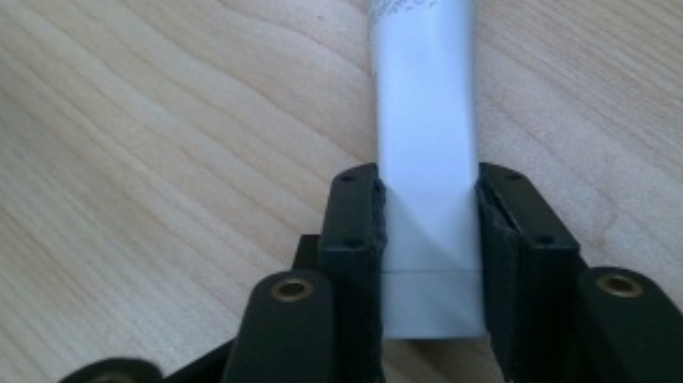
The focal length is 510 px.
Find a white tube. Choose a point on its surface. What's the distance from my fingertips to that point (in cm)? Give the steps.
Where the fingertips would meet: at (424, 198), depth ~ 11.2 cm
White tube: at (423, 110), depth ~ 8.4 cm
Ahead = object depth - fingertip depth = 8.4 - 11.2 = -2.8 cm
Right of the fingertips ~ -0.2 cm
Down from the fingertips ~ -1.6 cm
Straight-line distance = sqrt(ahead**2 + right**2 + down**2) = sqrt((-2.8)**2 + (-0.2)**2 + (-1.6)**2) = 3.2 cm
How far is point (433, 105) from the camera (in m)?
0.084
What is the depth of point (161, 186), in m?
0.114
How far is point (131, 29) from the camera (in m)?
0.125
